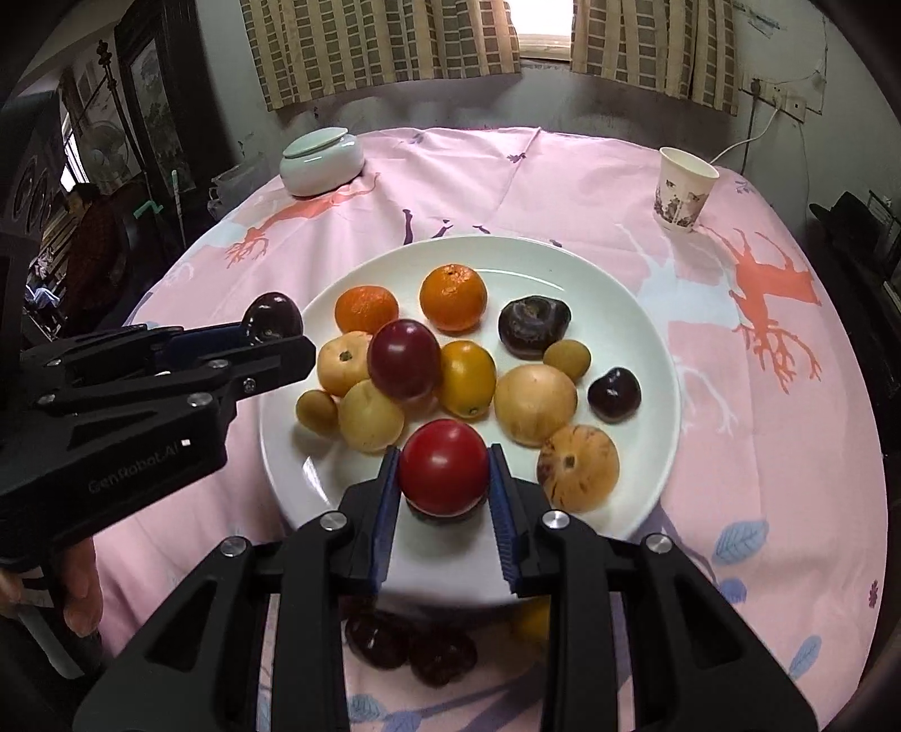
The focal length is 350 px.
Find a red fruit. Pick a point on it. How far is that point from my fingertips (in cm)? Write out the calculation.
Where the fingertips would meet: at (449, 463), depth ~ 12.9 cm
Red fruit: at (444, 466), depth ~ 10.5 cm
Ahead = object depth - fingertip depth = 10.5 - 12.9 = -2.4 cm
Right of the fingertips ~ -0.2 cm
Down from the fingertips ~ -0.6 cm
Straight-line distance = sqrt(ahead**2 + right**2 + down**2) = sqrt((-2.4)**2 + (-0.2)**2 + (-0.6)**2) = 2.5 cm
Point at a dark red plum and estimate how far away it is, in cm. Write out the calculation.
Position in the image: (404, 359)
Edge pixels: (399, 318), (409, 403)
Apparent span = sqrt((409 - 399)**2 + (403 - 318)**2) = 86 px
Real span ~ 4.4 cm
Depth = focal length * real span / apparent span = 350 * 4.4 / 86 = 17.9 cm
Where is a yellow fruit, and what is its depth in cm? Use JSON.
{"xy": [532, 620], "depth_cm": 11.7}
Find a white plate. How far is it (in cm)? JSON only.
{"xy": [620, 316], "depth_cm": 21.2}
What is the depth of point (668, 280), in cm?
25.7
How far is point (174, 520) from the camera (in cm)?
18.3
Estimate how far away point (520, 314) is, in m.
0.22
